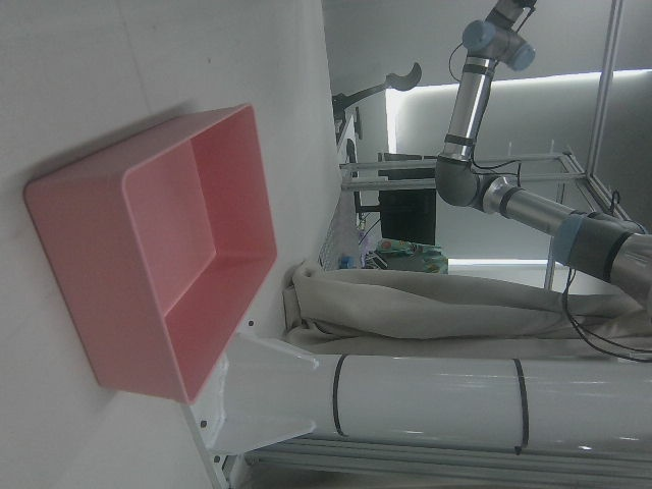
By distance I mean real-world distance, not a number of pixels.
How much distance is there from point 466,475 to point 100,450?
0.588 meters

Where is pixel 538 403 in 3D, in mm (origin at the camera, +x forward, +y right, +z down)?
(630, 281, 216)

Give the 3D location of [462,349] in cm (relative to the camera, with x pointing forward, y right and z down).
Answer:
(104.6, 29.7, 24.0)

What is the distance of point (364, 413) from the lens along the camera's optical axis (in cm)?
68.2

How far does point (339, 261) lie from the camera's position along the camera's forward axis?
5.996 ft

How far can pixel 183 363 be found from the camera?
1.688 ft

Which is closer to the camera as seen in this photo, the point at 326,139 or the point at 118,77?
the point at 118,77

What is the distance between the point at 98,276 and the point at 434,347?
31.75 inches

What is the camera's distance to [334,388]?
0.695m

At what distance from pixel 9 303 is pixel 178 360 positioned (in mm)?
187

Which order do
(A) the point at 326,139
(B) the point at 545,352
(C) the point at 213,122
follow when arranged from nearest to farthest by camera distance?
(C) the point at 213,122, (B) the point at 545,352, (A) the point at 326,139

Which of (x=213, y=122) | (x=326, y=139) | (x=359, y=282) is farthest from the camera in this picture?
(x=326, y=139)

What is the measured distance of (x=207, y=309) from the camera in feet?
1.991

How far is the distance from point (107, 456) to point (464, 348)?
77.1 cm

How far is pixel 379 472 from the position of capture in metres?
0.813

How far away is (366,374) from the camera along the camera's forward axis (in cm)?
70.2

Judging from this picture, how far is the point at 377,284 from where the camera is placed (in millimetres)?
1137

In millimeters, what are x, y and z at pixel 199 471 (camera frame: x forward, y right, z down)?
(688, -189, 335)

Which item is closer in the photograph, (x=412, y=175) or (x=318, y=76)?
(x=318, y=76)

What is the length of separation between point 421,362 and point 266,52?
0.721 meters

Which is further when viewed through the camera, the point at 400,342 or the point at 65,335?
the point at 400,342

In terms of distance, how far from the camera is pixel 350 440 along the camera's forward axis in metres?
0.816

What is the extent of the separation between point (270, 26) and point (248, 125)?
1.658ft
